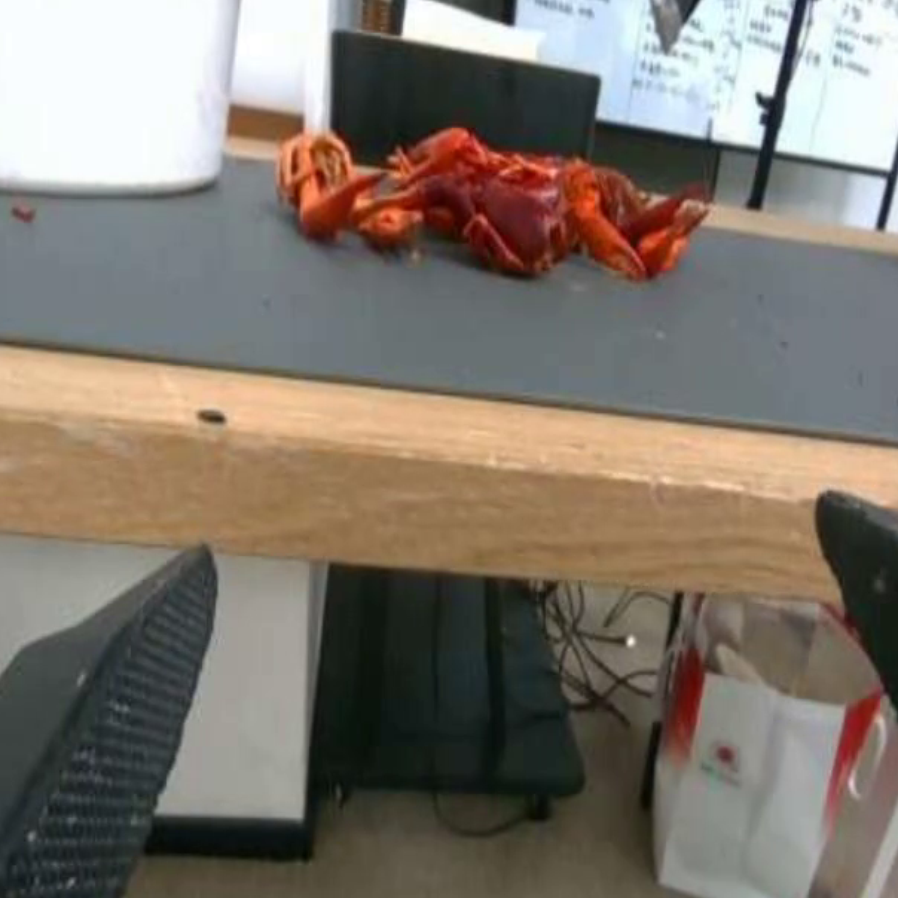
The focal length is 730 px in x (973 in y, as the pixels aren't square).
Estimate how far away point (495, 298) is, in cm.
26.6
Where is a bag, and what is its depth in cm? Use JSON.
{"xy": [761, 735], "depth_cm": 99.4}
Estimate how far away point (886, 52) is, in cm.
246.5
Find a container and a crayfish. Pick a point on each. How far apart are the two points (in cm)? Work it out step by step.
Container: at (63, 66), depth ≈ 29.1 cm
Crayfish: at (524, 210), depth ≈ 29.5 cm
Offset in the image plane ≈ 19.2 cm
Depth offset = 29.5 - 29.1 = 0.4 cm
Straight-line distance = sqrt(offset in the image plane^2 + depth offset^2) = sqrt(19.2^2 + 0.4^2) = 19.2 cm
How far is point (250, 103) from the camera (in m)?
0.716
